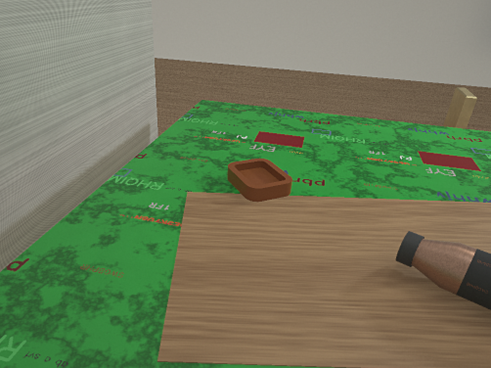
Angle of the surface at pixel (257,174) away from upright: 90°
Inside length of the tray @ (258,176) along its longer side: 0.061 meters
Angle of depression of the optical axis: 28°
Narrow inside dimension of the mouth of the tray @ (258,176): 0.045 meters
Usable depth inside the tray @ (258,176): 0.010 meters
